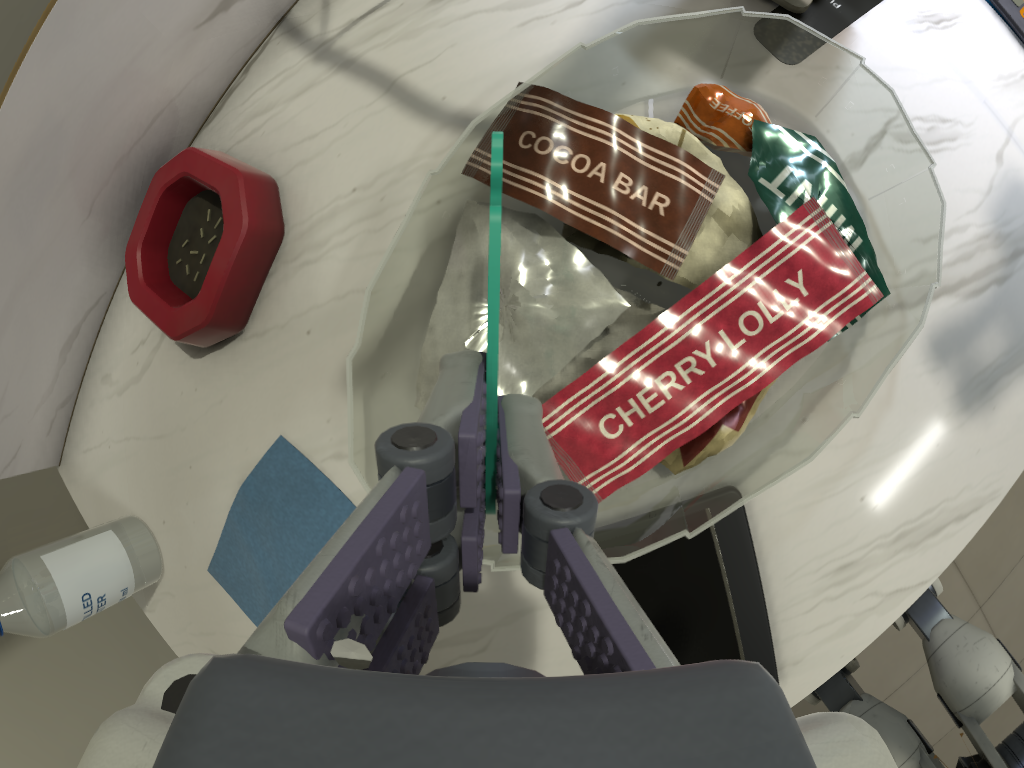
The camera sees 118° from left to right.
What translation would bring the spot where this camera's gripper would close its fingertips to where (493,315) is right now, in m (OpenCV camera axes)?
(0.001, -0.034, -0.014)

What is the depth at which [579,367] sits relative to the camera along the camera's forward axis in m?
0.205

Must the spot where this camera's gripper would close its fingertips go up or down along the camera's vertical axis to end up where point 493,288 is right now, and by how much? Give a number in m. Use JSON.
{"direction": "up", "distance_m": 0.040}

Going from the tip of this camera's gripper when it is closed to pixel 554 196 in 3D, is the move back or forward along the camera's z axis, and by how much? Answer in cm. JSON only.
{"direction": "forward", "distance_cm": 4.6}

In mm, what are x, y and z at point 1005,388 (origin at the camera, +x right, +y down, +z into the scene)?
(275, 3, 178)

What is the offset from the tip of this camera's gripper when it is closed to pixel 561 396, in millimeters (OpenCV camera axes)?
(26, -12, 70)

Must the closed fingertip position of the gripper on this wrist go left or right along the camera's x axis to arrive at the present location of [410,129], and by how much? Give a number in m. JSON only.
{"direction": "left", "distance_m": 0.048}

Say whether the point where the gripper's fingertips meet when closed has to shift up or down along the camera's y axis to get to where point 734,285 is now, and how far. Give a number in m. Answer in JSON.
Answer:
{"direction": "up", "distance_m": 0.056}

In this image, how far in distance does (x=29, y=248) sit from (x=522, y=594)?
375 millimetres

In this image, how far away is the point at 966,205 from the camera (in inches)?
6.91

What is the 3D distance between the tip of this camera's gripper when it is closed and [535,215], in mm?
108

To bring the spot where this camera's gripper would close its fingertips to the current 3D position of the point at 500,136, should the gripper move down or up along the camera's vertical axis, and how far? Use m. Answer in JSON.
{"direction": "up", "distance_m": 0.079}

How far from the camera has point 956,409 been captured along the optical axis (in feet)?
0.615

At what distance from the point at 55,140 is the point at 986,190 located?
53.1 centimetres

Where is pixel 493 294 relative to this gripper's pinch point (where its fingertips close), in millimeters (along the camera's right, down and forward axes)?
(1, -39, -15)

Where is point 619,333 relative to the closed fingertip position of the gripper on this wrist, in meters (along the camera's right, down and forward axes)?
(0.052, -0.039, 0.076)

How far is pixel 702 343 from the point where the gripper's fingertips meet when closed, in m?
0.102

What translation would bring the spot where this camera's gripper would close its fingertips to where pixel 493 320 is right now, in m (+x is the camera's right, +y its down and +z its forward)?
(0.001, -0.033, -0.014)

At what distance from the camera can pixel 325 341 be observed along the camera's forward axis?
25.6 cm

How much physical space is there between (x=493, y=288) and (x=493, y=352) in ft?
0.051
